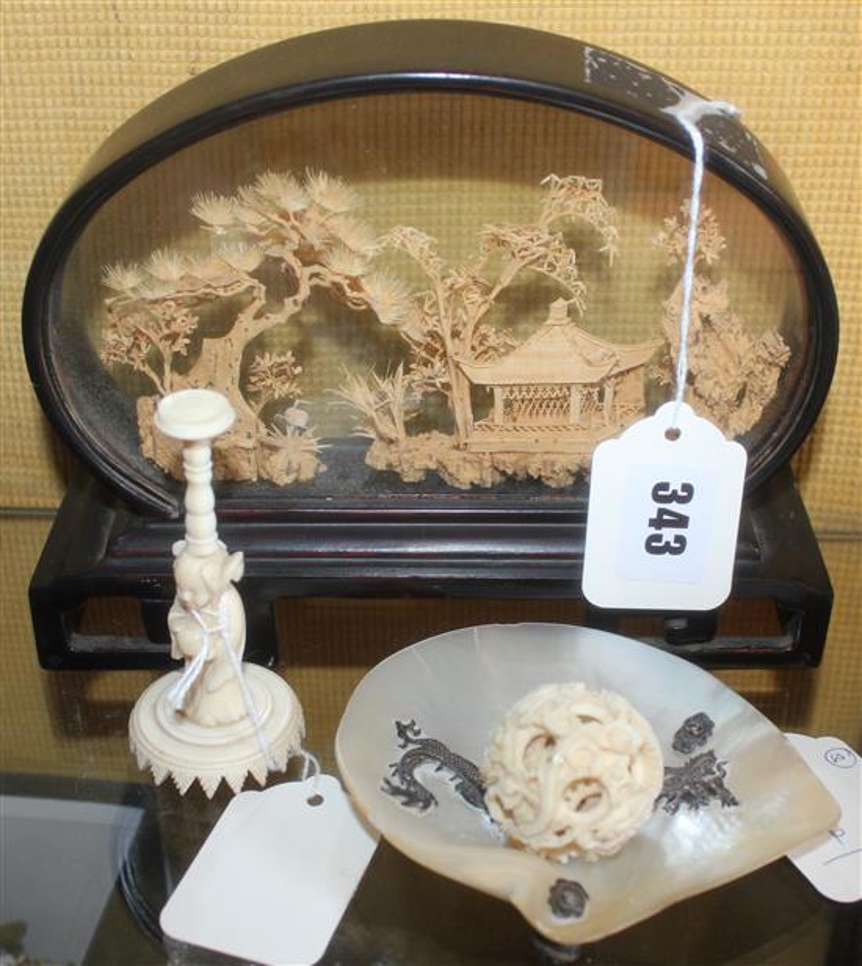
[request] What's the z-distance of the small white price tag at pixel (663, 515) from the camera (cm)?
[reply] 52.6 centimetres.
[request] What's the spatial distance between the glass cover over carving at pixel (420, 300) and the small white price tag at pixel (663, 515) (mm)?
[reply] 87 millimetres.
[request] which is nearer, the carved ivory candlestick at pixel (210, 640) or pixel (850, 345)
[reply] The carved ivory candlestick at pixel (210, 640).
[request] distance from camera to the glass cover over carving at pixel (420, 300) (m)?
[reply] 0.543 metres.
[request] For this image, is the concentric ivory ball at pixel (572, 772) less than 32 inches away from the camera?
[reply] Yes.
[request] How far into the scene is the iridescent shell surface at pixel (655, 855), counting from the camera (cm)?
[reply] 49.1 centimetres.
